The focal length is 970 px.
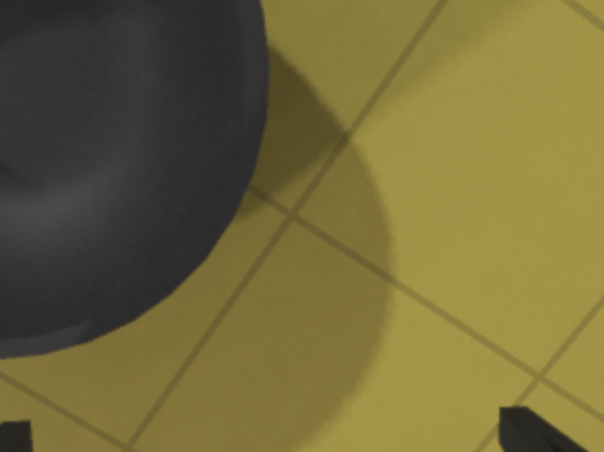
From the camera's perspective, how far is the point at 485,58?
0.157 meters

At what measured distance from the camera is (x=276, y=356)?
171mm

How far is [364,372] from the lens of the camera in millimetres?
172

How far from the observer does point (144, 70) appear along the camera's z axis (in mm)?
152

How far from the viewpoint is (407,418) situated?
17.5 centimetres

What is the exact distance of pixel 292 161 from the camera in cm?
16.1

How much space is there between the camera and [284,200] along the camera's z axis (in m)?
0.163

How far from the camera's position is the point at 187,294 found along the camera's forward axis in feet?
0.548
